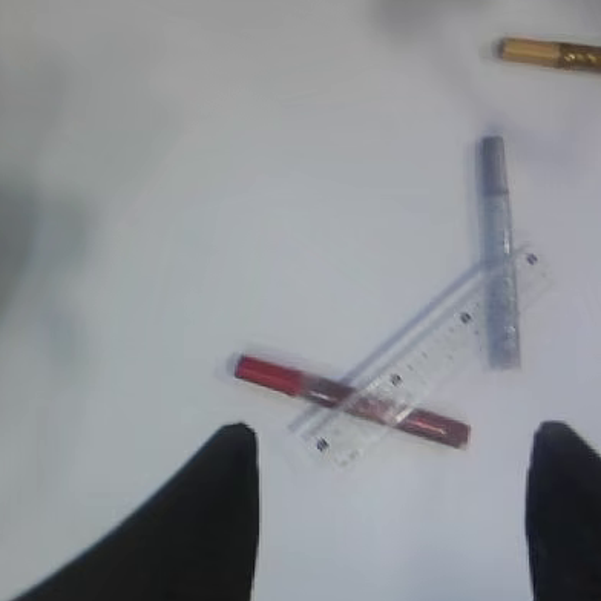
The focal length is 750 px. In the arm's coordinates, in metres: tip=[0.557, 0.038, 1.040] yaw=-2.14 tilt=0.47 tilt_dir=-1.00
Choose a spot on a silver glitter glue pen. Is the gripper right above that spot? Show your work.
Silver glitter glue pen: pixel (494, 193)
Spot straight below the gripper: (278, 364)
Offset right in the picture: about 0.114 m
Offset up in the picture: about 0.092 m
Picture right, in the arm's axes = (cos(yaw), sin(yaw)) = (cos(-2.14), sin(-2.14)) = (-0.539, -0.842)
Picture up, in the arm's axes = (-sin(yaw), cos(yaw)) = (0.842, -0.539)
Move = offset right * picture right + offset up * picture up = 0.114 * (-0.539, -0.842) + 0.092 * (0.842, -0.539) = (0.016, -0.146) m
Goal = tip + move = (0.557, 0.038) + (0.016, -0.146) = (0.573, -0.108) m
Length of the move = sqrt(0.016^2 + (-0.146)^2) = 0.147 m
Lined up (within 0.02 m)? 0.147 >= 0.02, so no
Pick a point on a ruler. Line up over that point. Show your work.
Ruler: pixel (446, 336)
Spot straight below the gripper: (278, 364)
Offset right in the picture: about 0.092 m
Offset up in the picture: about 0.015 m
Picture right, in the arm's axes = (cos(yaw), sin(yaw)) = (cos(-2.14), sin(-2.14)) = (-0.539, -0.842)
Picture up, in the arm's axes = (-sin(yaw), cos(yaw)) = (0.842, -0.539)
Move = offset right * picture right + offset up * picture up = 0.092 * (-0.539, -0.842) + 0.015 * (0.842, -0.539) = (-0.037, -0.086) m
Goal = tip + move = (0.557, 0.038) + (-0.037, -0.086) = (0.520, -0.048) m
Length of the move = sqrt((-0.037)^2 + (-0.086)^2) = 0.094 m
Lined up already (within 0.02 m)? 0.094 >= 0.02, so no
